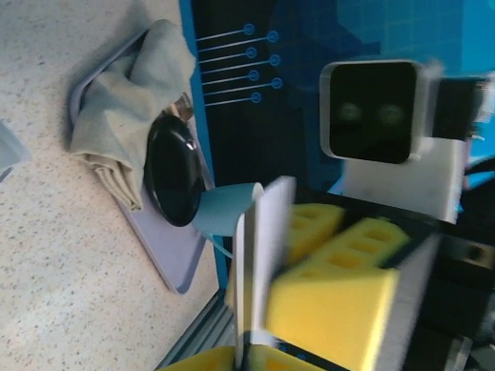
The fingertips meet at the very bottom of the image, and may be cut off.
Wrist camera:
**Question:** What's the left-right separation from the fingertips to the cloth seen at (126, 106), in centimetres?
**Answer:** Measured left/right from the fingertips, the cloth seen at (126, 106) sits 11.5 centimetres left.

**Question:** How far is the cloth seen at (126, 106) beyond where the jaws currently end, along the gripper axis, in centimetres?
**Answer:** Depth-wise, along the approach, the cloth seen at (126, 106) lies in front of the fingers by 31.2 centimetres.

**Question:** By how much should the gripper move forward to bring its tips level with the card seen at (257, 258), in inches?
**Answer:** The fingertips would draw even with the card seen at (257, 258) after a forward move of 0.4 inches.

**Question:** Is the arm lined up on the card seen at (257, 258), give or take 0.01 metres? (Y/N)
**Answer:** N.

